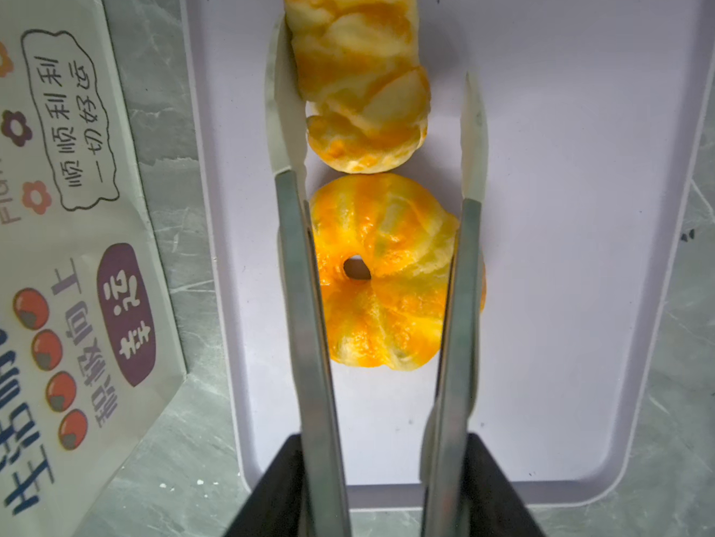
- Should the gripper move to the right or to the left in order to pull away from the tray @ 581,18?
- Left.
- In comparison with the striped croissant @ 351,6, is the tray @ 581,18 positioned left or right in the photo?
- Right.
